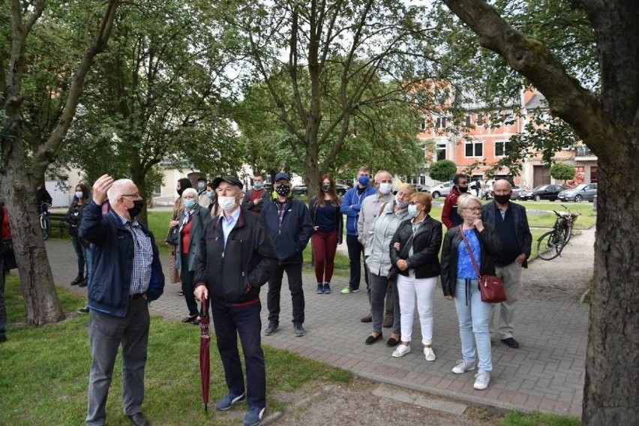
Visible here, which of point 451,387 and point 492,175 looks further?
point 492,175

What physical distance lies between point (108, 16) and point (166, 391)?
5510mm

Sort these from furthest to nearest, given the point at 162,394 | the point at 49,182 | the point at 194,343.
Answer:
the point at 49,182 > the point at 194,343 > the point at 162,394

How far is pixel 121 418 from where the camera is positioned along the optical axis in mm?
4074

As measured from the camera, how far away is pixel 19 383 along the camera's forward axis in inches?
189

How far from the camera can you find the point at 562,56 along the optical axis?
7.97 metres

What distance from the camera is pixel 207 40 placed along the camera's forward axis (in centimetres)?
1206

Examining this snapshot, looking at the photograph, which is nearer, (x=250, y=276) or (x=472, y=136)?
(x=250, y=276)

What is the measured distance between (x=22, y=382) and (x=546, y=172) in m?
57.6

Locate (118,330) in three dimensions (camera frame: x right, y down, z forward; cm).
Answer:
(-153, 89, 375)

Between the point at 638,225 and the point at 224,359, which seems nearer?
the point at 638,225

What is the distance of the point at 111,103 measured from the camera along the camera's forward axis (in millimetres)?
13375

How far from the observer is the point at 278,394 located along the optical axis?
4484 millimetres

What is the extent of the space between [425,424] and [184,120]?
36.3 feet

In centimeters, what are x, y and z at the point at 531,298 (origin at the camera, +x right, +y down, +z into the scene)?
(348, 140, 814)

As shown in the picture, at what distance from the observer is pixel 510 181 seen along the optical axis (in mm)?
6996

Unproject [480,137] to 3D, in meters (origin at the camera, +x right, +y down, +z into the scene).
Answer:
(19.02, -8.91, 58.56)

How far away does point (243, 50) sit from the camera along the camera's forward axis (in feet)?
37.1

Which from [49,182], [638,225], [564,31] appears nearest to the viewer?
[638,225]

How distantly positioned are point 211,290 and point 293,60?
8739 mm

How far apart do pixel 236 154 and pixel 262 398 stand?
38.2 feet

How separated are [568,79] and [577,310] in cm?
540

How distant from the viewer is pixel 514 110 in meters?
8.78
